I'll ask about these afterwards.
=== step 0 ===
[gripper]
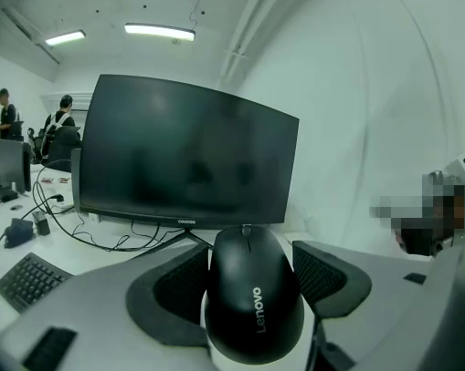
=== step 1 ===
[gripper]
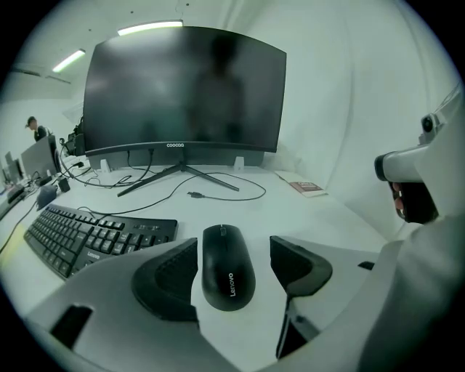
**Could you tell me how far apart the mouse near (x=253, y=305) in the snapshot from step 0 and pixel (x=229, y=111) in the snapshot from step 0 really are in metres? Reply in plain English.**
Roughly 0.37 meters in a straight line.

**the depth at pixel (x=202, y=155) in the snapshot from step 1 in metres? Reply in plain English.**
It's roughly 0.39 meters from the lens.

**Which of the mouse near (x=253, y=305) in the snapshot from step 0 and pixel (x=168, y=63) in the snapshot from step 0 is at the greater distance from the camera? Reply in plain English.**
Pixel (x=168, y=63) in the snapshot from step 0 is deeper.

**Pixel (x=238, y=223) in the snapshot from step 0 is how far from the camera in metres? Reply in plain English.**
Estimated at 0.40 meters.

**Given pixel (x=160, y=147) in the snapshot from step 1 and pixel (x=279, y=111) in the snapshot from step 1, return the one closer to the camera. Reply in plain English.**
The closer one is pixel (x=160, y=147) in the snapshot from step 1.

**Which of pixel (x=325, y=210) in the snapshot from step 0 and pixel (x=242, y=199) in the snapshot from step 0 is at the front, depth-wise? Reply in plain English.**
Looks like pixel (x=242, y=199) in the snapshot from step 0.

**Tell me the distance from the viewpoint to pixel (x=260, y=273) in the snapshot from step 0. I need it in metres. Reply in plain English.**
The camera is 0.08 meters from pixel (x=260, y=273) in the snapshot from step 0.

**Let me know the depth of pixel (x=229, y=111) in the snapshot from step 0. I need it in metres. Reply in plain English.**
Roughly 0.33 meters.

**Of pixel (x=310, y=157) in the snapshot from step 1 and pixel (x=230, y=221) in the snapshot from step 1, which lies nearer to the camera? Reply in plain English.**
That would be pixel (x=230, y=221) in the snapshot from step 1.

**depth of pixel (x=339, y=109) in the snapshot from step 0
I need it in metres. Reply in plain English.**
I'd say 0.47 meters.

